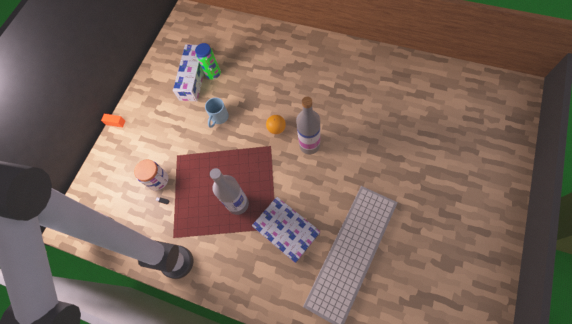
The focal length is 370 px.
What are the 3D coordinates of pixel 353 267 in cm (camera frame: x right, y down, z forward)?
(20.9, 32.9, 115.7)

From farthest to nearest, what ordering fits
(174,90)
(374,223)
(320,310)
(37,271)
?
(174,90)
(374,223)
(320,310)
(37,271)

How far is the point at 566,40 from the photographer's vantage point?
119.7 cm

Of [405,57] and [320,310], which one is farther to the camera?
[405,57]

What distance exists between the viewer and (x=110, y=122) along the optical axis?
141.7cm

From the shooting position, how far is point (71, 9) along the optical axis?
1188 millimetres

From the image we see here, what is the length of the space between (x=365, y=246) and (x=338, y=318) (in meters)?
0.233

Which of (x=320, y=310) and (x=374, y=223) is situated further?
(x=374, y=223)

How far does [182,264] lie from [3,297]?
1.563m

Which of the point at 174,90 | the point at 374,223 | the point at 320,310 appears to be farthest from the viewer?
the point at 174,90

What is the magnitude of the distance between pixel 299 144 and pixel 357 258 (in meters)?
0.435

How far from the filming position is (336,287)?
1138 mm

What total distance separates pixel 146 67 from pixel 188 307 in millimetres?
1226

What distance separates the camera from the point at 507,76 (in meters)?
1.383

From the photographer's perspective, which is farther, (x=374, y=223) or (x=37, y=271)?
(x=374, y=223)

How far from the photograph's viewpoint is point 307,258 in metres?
1.195

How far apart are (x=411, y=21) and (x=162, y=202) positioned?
1.100m

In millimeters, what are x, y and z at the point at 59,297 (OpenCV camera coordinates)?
(-673, 401, 1102)

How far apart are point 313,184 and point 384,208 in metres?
0.246

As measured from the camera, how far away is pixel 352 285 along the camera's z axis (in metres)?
1.137

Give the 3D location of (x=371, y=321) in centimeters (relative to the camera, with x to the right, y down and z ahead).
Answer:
(25.5, 47.7, 111.0)

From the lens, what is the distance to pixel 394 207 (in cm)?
122.0

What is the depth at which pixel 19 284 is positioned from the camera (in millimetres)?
565
